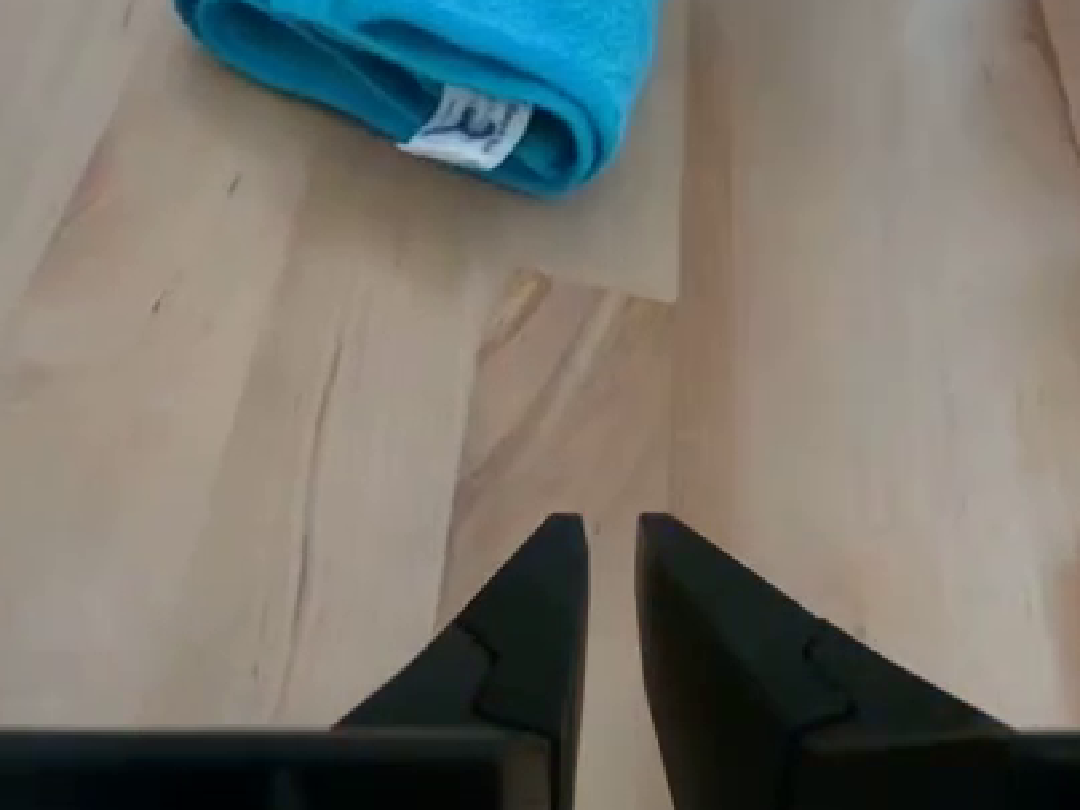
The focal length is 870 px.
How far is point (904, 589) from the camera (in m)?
0.193
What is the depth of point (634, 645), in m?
0.171
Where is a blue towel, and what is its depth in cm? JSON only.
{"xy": [426, 20], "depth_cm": 18.9}
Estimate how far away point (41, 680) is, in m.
0.143
